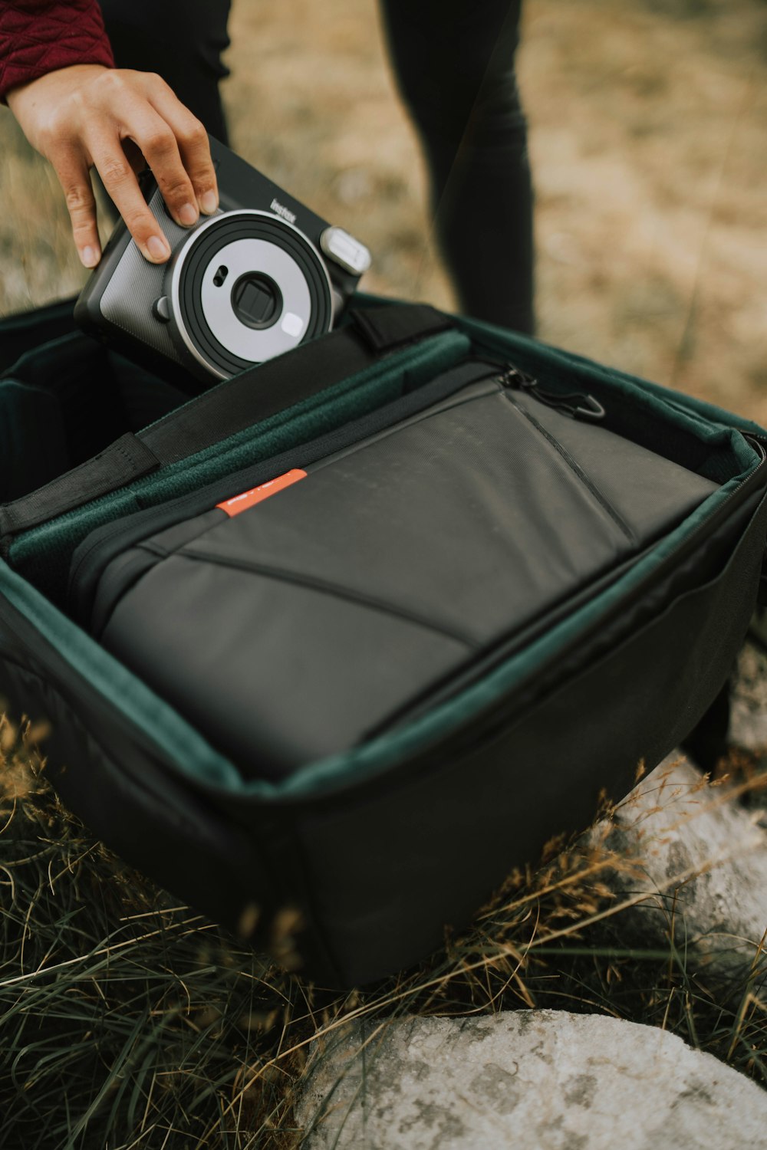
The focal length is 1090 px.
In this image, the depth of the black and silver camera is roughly 459 millimetres.
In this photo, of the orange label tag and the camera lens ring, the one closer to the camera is the orange label tag.
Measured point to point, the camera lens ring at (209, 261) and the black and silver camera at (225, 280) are 10 millimetres apart.
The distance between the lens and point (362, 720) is 318 millimetres.
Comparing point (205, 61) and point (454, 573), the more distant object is point (205, 61).
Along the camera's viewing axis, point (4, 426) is 509 millimetres out.
